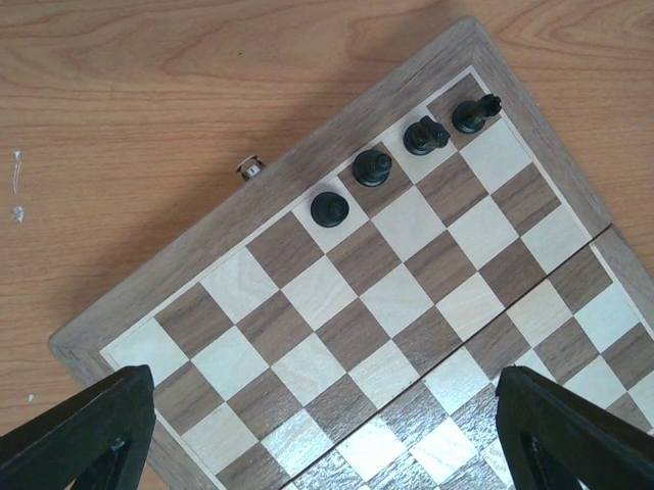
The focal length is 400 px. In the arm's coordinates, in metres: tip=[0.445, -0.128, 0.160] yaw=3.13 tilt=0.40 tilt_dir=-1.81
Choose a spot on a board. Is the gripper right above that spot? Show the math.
Board: at (305, 347)
Spot straight below the gripper: (304, 301)
Error right in the picture ~ -0.001 m
Error up in the picture ~ -0.025 m
Picture right, in the arm's axes = (cos(yaw), sin(yaw)) = (cos(3.13), sin(3.13)) = (-1.000, 0.012)
Picture up, in the arm's axes = (-sin(yaw), cos(yaw)) = (-0.012, -1.000)
Move = error right * picture right + error up * picture up = -0.001 * (-1.000, 0.012) + (-0.025) * (-0.012, -1.000) = (0.001, 0.025) m
Goal = tip + move = (0.445, -0.128) + (0.001, 0.025) = (0.446, -0.103) m
Distance to move = sqrt(0.001**2 + 0.025**2) = 0.025 m
Lined up (within 0.02 m)? 0.025 >= 0.02, so no
